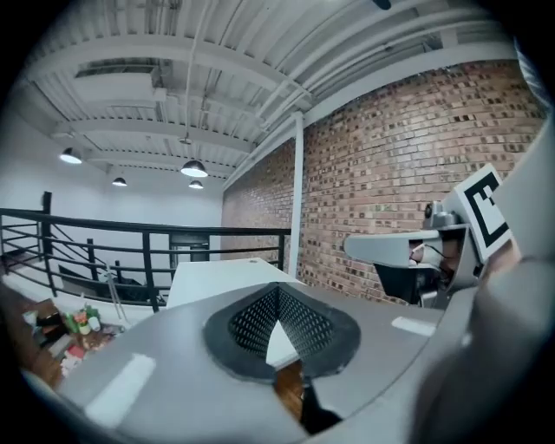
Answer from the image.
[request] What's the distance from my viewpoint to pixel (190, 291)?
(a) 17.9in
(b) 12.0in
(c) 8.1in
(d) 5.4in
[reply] (a)
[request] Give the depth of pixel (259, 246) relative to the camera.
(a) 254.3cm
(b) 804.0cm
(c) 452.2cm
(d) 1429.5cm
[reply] (a)
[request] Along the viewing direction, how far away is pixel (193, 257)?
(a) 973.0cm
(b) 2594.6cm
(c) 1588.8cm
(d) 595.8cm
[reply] (d)
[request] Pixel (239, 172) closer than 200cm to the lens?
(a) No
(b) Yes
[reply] (a)
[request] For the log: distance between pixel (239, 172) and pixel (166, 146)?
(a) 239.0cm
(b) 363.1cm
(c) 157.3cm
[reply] (a)
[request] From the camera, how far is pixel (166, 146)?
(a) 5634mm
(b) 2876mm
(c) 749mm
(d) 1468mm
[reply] (b)
